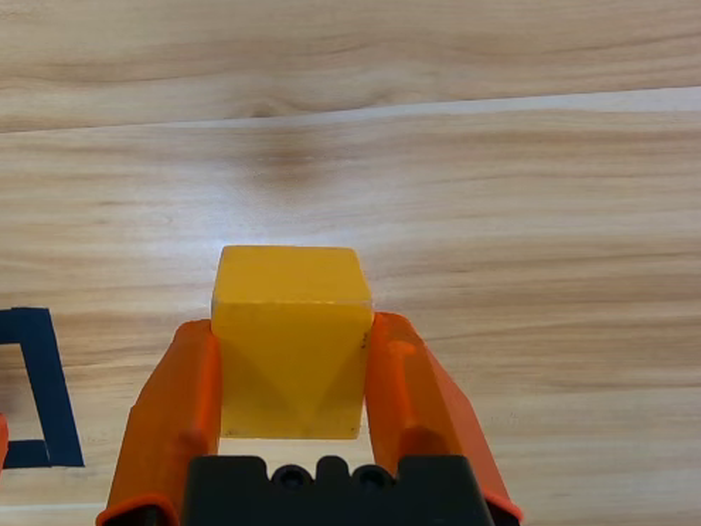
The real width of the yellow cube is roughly four centimetres.
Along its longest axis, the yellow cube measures five centimetres.
